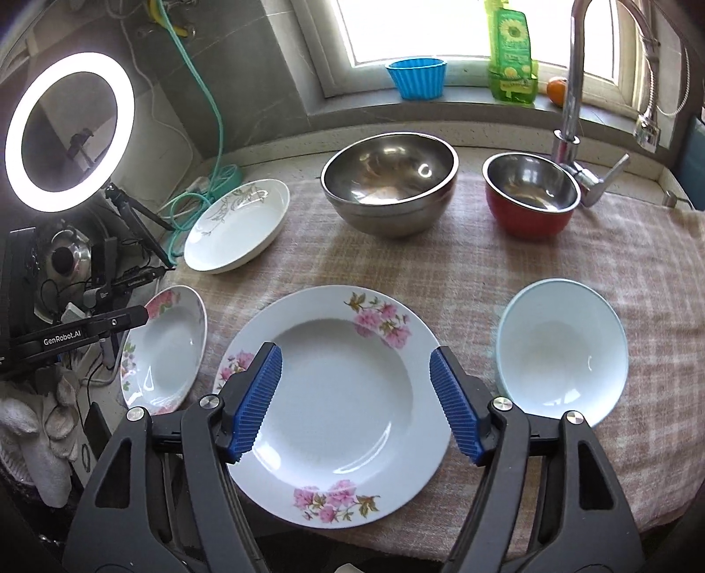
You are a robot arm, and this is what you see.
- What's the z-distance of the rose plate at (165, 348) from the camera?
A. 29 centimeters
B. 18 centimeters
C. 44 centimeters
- A. 29 centimeters
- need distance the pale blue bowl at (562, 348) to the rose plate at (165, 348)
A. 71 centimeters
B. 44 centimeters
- B. 44 centimeters
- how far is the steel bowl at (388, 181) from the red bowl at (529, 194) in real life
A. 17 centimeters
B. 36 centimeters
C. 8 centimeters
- A. 17 centimeters
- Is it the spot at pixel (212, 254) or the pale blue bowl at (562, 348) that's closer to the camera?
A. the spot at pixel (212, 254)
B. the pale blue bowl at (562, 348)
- B. the pale blue bowl at (562, 348)
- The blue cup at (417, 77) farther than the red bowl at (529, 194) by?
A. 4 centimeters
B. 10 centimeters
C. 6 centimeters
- B. 10 centimeters
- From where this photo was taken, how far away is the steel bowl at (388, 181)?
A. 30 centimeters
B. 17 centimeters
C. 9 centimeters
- A. 30 centimeters
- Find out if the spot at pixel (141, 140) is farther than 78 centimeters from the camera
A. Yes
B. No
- B. No
